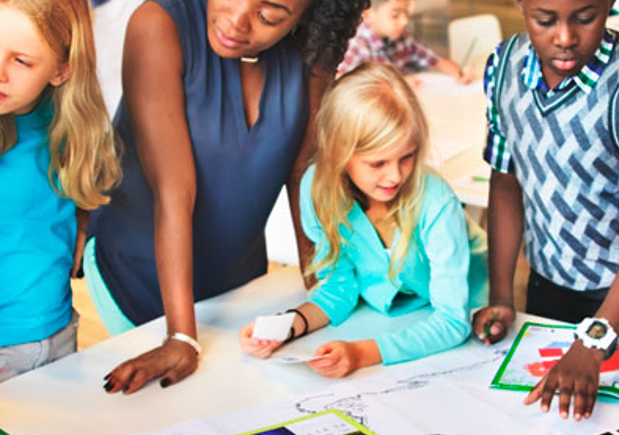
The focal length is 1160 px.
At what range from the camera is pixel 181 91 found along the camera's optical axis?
1.86 metres

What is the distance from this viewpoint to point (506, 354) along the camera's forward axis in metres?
1.79

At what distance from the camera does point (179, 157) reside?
187 centimetres

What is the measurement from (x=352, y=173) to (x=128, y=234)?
427 mm

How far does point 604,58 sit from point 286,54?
0.53m

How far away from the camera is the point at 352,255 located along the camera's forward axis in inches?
76.8

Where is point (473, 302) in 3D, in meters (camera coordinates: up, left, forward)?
(-0.15, -0.29, 2.02)

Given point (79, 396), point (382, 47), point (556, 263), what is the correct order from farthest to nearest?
point (382, 47), point (556, 263), point (79, 396)

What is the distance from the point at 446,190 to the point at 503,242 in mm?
141

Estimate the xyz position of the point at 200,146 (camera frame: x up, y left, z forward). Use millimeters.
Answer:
(115, 178, 1903)

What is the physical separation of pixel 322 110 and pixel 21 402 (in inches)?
26.3

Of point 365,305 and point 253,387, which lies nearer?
point 253,387

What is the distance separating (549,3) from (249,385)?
70cm

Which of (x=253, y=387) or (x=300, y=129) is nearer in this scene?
(x=253, y=387)

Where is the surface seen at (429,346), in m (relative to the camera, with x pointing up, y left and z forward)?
(-0.20, -0.19, 1.79)

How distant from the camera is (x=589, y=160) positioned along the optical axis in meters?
1.79

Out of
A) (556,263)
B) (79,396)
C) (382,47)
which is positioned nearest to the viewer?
(79,396)

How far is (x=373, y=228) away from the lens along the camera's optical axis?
6.33ft

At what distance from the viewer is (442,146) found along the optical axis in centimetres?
307

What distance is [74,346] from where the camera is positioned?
6.48 ft

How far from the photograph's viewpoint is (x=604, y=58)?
1728 mm

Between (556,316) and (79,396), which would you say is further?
(556,316)

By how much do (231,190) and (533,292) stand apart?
1.87 ft
